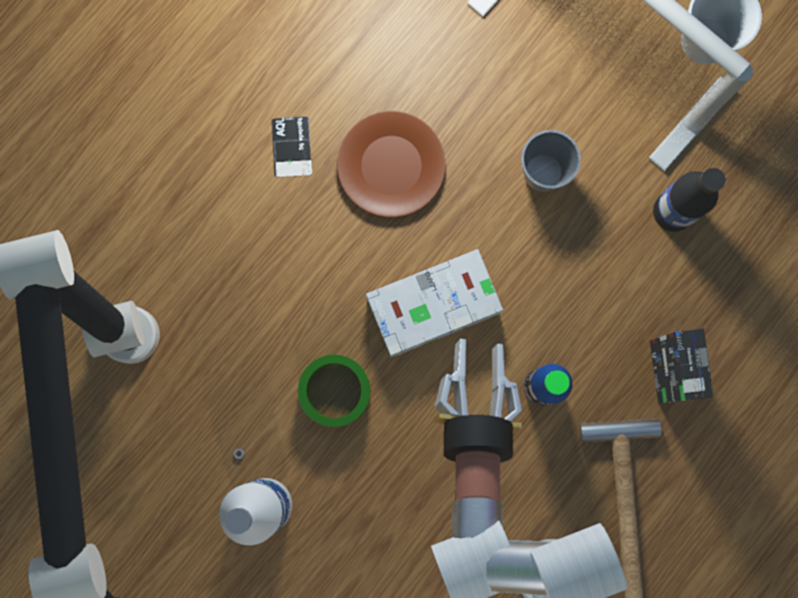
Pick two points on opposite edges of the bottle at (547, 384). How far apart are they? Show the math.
Real size: about 4.9 cm
Endpoints: (542, 367), (554, 403)
Apparent size = sqrt((554 - 542)^2 + (403 - 367)^2) = 38 px
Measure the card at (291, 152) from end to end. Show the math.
Real size: about 8.3 cm
Endpoints: (290, 118), (293, 175)
Apparent size = sqrt((293 - 290)^2 + (175 - 118)^2) = 57 px
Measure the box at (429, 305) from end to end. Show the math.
Real size: about 16.7 cm
Endpoints: (378, 326), (490, 281)
Apparent size = sqrt((490 - 378)^2 + (326 - 281)^2) = 121 px
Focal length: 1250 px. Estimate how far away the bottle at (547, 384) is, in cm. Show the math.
Depth = focal length * real size / apparent size = 1250 * 4.9 / 38 = 161.2 cm
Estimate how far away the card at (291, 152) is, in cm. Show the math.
Depth = focal length * real size / apparent size = 1250 * 8.3 / 57 = 182.0 cm
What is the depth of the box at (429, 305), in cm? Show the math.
Depth = focal length * real size / apparent size = 1250 * 16.7 / 121 = 172.5 cm
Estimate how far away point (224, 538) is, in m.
1.755
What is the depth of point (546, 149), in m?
1.783
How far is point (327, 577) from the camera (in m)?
1.749
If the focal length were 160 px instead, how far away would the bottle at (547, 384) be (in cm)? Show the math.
Depth = focal length * real size / apparent size = 160 * 4.9 / 38 = 20.6 cm
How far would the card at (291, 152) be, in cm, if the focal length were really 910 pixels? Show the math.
Depth = focal length * real size / apparent size = 910 * 8.3 / 57 = 132.5 cm
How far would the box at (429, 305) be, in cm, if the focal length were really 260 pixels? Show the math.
Depth = focal length * real size / apparent size = 260 * 16.7 / 121 = 35.9 cm
